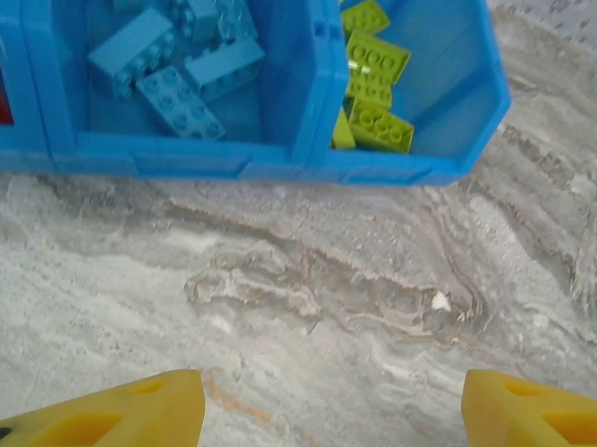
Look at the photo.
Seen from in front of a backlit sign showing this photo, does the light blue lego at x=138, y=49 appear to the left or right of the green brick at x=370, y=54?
left
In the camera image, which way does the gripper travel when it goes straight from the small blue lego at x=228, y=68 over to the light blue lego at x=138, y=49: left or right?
left
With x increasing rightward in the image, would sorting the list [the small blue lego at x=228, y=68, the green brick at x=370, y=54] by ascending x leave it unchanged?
yes
